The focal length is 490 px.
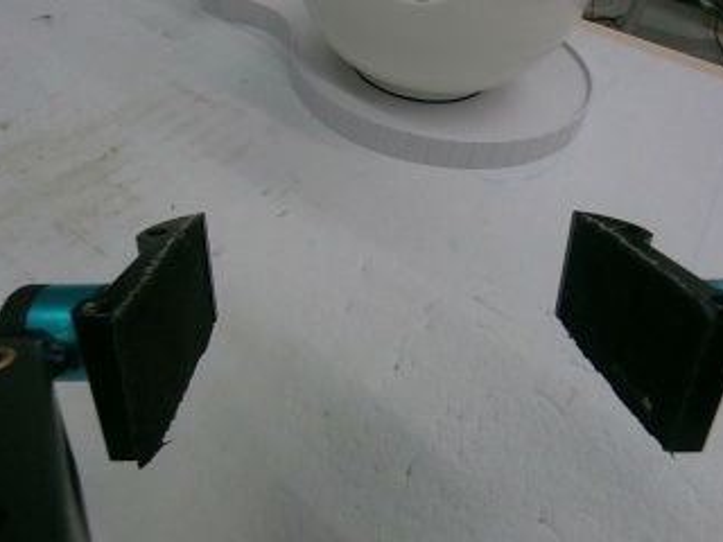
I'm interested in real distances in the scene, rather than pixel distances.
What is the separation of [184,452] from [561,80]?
10.29 inches

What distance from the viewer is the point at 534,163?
24.1 centimetres

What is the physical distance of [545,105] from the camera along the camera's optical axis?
0.828 ft

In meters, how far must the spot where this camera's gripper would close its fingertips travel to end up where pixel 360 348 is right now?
0.055

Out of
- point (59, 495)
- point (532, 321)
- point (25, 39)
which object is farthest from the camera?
point (25, 39)

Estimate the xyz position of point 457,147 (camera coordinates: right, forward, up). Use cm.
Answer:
(4.4, 22.5, 5.6)

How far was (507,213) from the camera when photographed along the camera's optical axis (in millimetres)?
215

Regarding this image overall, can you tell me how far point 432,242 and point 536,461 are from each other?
0.089 m

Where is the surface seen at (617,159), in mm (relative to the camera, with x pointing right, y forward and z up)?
(130, 251, 57)

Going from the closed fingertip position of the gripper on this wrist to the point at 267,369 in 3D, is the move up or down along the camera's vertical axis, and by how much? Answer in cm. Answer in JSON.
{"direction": "down", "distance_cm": 2.5}

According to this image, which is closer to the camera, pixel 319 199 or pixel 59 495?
pixel 59 495

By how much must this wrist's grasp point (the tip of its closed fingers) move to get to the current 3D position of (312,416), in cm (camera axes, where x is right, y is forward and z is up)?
(-2.0, 3.4, -3.7)

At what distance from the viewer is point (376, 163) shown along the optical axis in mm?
228

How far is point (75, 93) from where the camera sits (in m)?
0.238

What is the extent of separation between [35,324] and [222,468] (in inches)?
2.92

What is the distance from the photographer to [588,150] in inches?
9.97

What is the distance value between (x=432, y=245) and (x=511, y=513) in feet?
0.328

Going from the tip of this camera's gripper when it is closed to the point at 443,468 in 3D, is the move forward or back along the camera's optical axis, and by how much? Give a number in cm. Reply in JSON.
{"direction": "forward", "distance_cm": 2.9}

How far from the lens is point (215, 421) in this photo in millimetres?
142

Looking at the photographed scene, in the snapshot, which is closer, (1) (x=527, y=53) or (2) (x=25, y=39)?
(1) (x=527, y=53)

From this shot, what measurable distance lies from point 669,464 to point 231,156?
0.654ft

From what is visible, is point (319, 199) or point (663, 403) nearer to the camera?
point (663, 403)

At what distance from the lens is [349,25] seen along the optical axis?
8.08 inches

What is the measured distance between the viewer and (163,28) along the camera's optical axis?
28.9 cm

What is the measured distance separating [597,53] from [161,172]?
0.949 feet

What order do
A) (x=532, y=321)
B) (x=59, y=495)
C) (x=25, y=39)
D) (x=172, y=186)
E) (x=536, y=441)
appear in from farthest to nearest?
(x=25, y=39)
(x=172, y=186)
(x=532, y=321)
(x=536, y=441)
(x=59, y=495)

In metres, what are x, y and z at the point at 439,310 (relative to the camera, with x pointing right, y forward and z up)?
(0.028, 0.177, -0.014)
